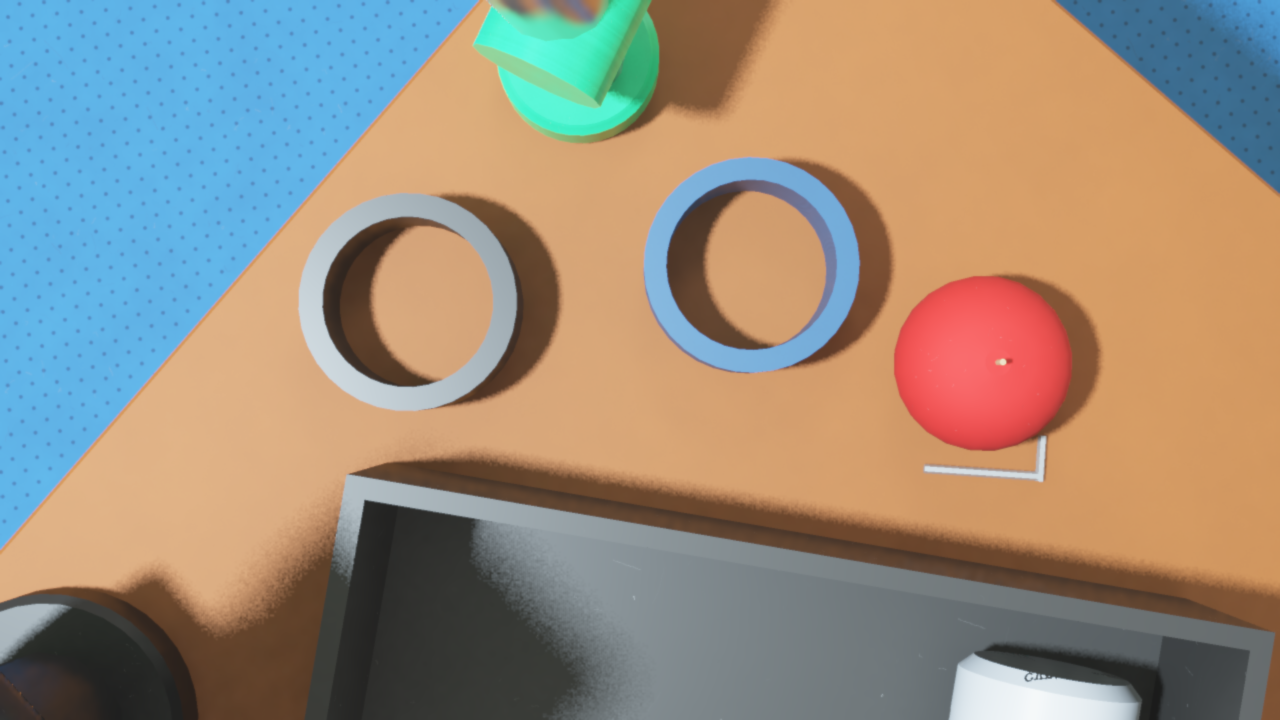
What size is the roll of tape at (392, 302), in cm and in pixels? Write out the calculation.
Physical size ~ 9.9 cm
Edge pixels: (299, 302), (522, 302)
Size in pixels = 522 - 299 = 223 px
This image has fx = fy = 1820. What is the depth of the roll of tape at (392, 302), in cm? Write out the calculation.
Distance from the camera = focal length * physical size / size in pixels = 1820 * 9.9 / 223 = 80.8 cm
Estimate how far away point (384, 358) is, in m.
0.86
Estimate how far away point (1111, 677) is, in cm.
81.3
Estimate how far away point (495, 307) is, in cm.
80.8
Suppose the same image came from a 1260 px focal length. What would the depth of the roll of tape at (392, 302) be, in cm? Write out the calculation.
Distance from the camera = focal length * physical size / size in pixels = 1260 * 9.9 / 223 = 55.9 cm
